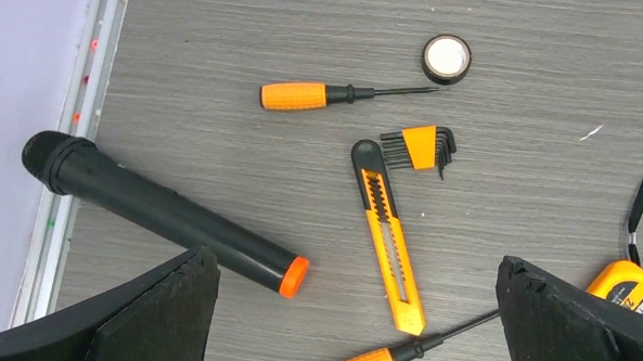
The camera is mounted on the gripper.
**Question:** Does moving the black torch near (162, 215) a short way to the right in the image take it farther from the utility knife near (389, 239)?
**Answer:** no

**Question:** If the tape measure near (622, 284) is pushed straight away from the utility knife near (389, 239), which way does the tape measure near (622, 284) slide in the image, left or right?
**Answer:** right

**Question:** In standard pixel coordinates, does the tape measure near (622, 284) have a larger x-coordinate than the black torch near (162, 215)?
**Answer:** yes

